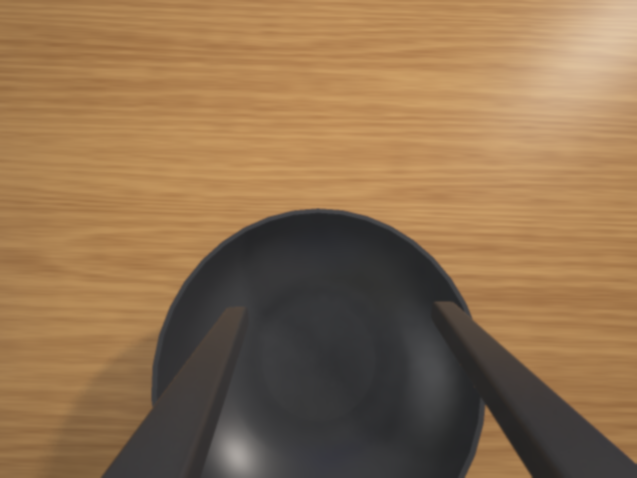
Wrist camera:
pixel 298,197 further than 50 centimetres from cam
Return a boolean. false
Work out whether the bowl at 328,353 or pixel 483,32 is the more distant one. Pixel 483,32, by depth.
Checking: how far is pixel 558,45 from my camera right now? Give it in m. That's 0.305 metres.
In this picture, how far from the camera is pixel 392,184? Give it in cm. 26.1 centimetres.
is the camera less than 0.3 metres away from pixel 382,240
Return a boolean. true
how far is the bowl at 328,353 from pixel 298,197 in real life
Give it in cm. Looks like 12.0 centimetres.
